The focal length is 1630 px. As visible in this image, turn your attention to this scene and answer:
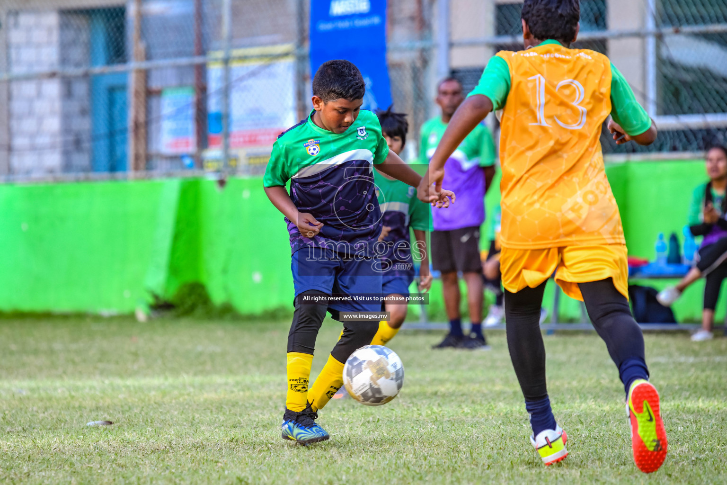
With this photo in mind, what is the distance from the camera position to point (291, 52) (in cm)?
1864

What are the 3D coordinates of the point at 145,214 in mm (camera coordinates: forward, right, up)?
(20516, -2742, 348)

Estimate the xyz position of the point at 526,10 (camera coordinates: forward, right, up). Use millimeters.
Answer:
(5980, 595, 850)

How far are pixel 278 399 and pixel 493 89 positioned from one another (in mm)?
3602

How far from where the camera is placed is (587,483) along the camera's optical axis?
5219 millimetres

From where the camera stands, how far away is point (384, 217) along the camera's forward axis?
10273 mm

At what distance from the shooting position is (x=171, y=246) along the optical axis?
64.3 feet

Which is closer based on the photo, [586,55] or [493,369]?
[586,55]

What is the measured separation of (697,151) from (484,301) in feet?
9.60

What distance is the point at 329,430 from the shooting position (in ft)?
23.6

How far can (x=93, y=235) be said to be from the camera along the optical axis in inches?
820

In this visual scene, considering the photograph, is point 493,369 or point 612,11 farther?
point 612,11

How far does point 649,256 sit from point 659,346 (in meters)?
3.99

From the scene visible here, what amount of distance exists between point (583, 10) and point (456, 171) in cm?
582

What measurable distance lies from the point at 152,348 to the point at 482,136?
3.36 m

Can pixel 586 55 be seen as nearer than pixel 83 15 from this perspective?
Yes

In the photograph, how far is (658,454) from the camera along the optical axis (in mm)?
5082

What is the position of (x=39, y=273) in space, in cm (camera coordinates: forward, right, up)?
(2106, -418, -41)

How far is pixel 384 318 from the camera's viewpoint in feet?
28.7

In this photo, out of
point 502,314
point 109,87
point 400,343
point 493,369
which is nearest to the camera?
point 493,369

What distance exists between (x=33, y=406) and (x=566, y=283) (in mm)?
3634

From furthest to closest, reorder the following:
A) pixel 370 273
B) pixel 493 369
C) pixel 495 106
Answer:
1. pixel 493 369
2. pixel 370 273
3. pixel 495 106

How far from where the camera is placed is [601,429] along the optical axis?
22.8 feet
